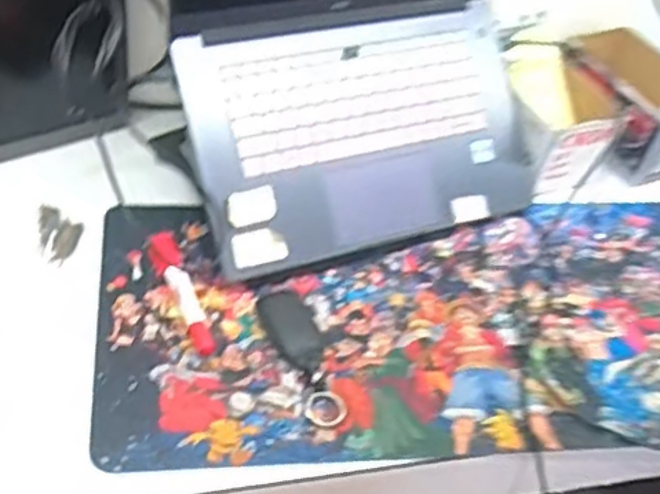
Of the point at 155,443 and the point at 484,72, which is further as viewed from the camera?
the point at 484,72

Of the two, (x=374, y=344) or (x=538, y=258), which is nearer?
(x=374, y=344)

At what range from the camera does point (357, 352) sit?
0.718 metres

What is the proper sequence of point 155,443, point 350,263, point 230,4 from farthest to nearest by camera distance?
1. point 350,263
2. point 230,4
3. point 155,443

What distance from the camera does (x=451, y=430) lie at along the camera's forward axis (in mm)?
675

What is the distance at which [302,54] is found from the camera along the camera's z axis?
0.763m

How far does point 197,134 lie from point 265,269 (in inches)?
5.51

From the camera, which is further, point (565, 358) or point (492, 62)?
point (492, 62)

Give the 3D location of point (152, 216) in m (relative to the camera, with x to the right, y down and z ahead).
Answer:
(-0.168, -0.029, 0.745)

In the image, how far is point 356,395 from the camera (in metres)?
0.682

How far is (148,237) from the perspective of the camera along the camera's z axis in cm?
74.2

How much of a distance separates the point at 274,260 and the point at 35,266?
228mm

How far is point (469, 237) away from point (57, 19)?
60.1 centimetres

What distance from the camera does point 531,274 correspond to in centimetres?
81.7

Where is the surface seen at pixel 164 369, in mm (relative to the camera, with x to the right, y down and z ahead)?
(-143, 106, 677)

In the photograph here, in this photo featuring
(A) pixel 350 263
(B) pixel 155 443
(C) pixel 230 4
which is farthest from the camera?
(A) pixel 350 263

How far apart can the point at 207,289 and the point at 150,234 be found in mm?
75

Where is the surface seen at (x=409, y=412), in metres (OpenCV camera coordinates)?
(0.068, 0.141, 0.683)

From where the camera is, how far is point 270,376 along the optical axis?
26.93 inches

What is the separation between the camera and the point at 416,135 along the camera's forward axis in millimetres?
819

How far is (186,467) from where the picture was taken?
0.632 metres

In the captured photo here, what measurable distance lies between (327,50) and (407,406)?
1.127ft

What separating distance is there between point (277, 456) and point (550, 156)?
0.439 meters
